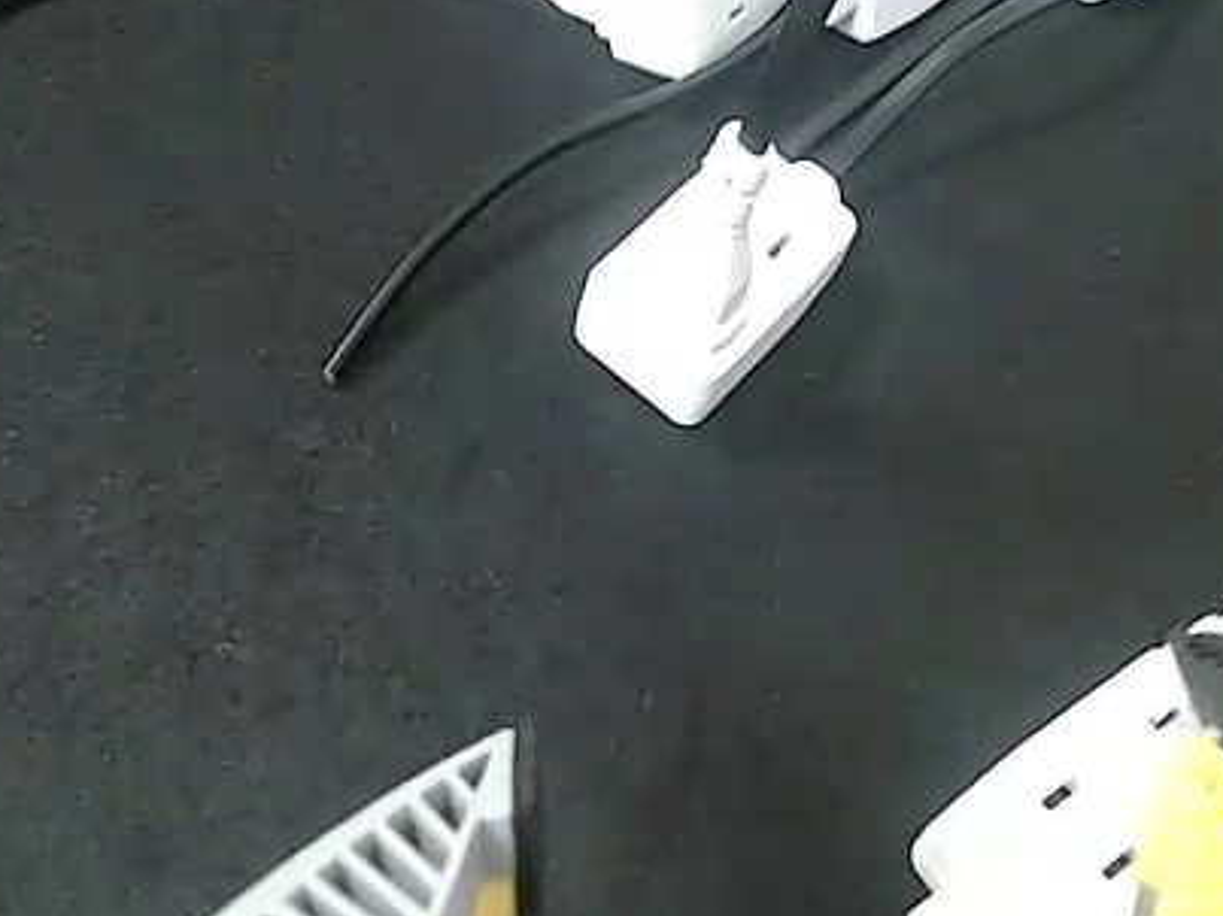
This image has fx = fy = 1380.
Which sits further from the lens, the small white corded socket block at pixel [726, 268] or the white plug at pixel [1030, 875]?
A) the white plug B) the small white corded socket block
B
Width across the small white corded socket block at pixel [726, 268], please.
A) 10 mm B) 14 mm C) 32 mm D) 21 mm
C
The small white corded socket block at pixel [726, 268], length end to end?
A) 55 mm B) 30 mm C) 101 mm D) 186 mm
A
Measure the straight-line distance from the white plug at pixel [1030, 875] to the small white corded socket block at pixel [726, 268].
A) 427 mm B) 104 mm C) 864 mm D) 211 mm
B
